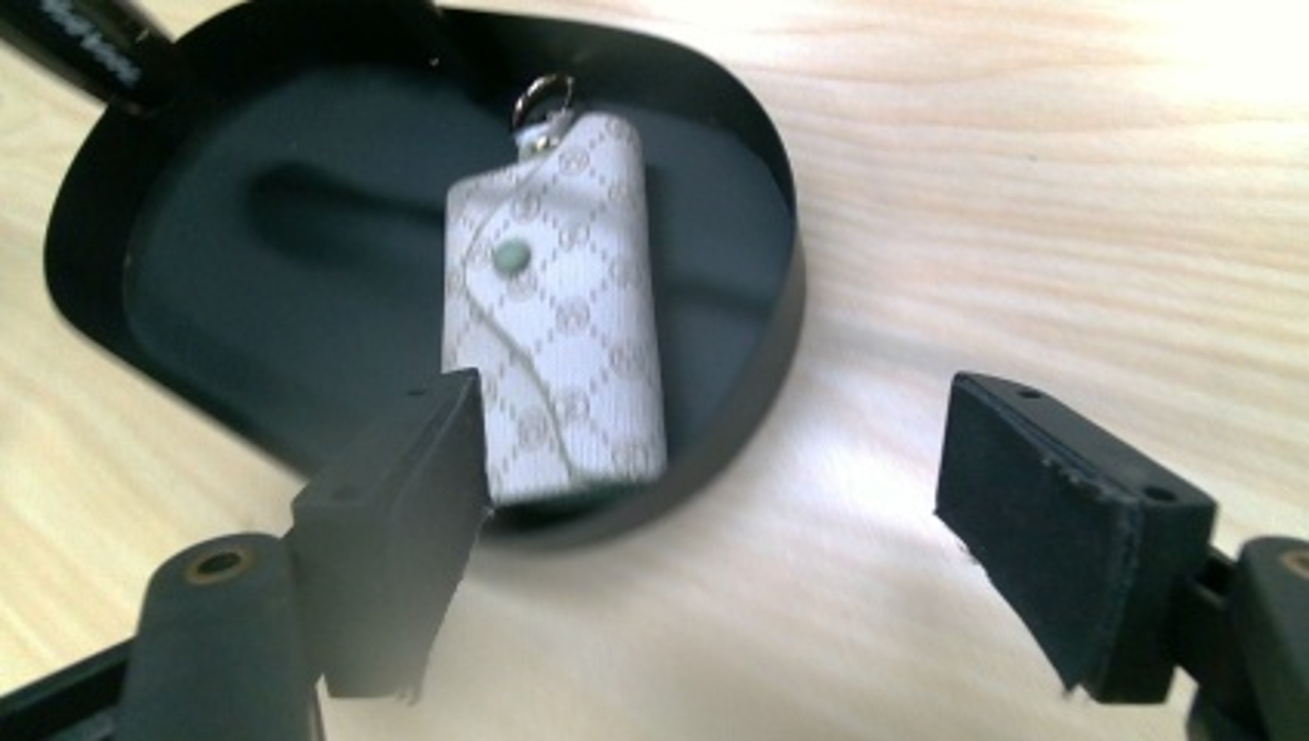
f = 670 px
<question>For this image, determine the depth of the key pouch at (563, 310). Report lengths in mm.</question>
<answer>170mm.</answer>
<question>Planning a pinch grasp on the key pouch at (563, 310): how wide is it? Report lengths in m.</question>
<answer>0.058m.</answer>
